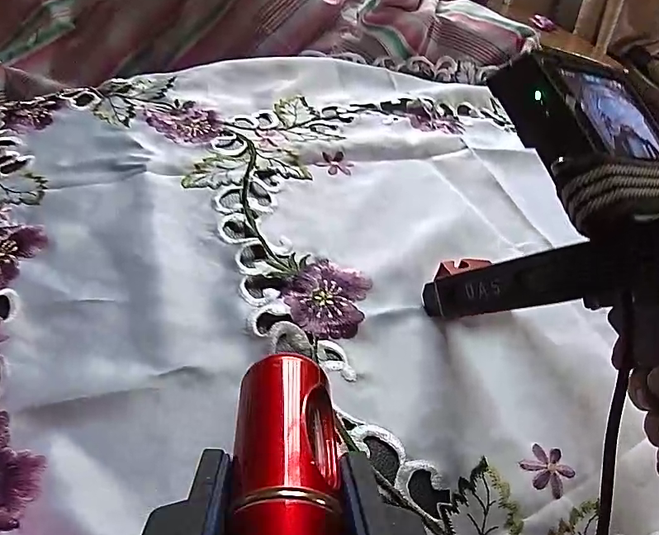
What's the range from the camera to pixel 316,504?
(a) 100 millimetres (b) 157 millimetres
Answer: a
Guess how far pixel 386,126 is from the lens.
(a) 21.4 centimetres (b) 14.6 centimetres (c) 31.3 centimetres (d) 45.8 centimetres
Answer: d
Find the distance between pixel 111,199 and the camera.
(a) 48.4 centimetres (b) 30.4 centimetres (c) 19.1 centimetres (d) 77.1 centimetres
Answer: b
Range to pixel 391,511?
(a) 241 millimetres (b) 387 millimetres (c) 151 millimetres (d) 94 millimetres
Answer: d
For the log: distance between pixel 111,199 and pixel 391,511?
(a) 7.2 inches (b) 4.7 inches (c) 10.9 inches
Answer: c
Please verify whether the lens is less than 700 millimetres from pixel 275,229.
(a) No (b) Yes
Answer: b
